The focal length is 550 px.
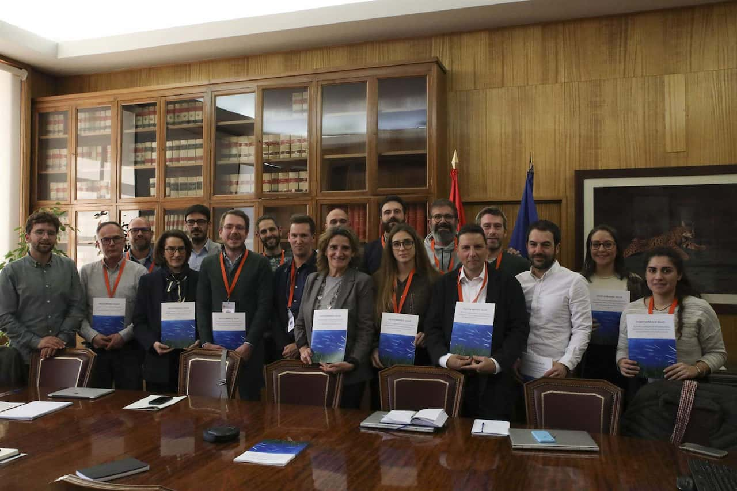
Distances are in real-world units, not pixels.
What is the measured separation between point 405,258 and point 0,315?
2.56m

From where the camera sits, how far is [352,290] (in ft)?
9.98

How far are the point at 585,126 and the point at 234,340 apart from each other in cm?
341

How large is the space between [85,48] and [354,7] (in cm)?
300

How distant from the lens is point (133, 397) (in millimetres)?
2576

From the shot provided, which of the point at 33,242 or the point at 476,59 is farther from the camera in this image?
the point at 476,59

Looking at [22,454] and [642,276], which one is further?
[642,276]

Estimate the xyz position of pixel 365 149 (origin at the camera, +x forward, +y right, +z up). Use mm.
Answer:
(4914, -23, 861)

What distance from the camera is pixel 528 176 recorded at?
4.59 m

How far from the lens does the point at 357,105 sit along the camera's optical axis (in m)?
4.97

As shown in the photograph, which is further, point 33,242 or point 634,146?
point 634,146

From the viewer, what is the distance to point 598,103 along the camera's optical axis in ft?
15.3

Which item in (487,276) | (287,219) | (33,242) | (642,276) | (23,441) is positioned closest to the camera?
(23,441)

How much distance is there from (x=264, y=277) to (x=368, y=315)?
808 mm

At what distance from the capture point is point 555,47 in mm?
4762

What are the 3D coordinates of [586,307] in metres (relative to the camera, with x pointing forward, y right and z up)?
(2.81, 1.11, -0.32)

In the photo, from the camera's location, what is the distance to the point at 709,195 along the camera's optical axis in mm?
4367

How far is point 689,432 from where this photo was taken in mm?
2086

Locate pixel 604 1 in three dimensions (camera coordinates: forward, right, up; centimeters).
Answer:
(438, 188, 195)

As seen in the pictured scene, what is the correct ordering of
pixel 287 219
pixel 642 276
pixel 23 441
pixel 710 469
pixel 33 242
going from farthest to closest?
pixel 287 219 → pixel 642 276 → pixel 33 242 → pixel 23 441 → pixel 710 469

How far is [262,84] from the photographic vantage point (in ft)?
17.1

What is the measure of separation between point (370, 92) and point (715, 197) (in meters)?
2.96

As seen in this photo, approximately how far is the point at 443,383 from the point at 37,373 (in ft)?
7.56
